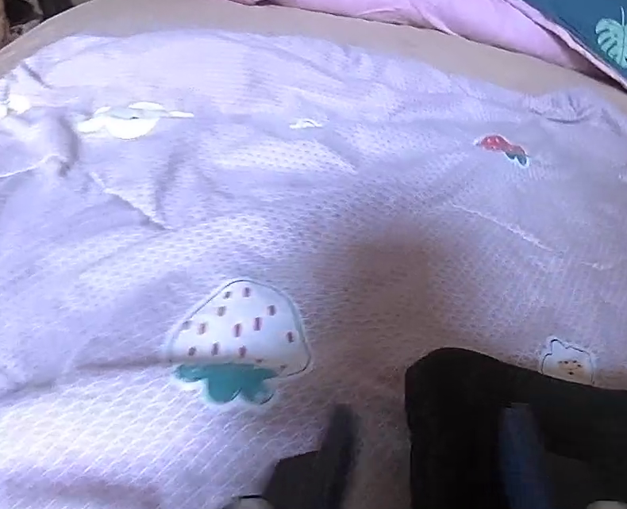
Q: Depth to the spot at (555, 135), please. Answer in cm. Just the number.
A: 42.7
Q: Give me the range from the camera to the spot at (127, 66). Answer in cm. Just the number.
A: 38.4
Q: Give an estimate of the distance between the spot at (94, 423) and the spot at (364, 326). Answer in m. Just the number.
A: 0.121
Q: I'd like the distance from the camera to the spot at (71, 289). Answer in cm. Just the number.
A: 21.0
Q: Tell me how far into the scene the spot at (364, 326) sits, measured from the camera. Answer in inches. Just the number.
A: 8.4
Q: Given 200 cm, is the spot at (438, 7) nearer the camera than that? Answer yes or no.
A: Yes.
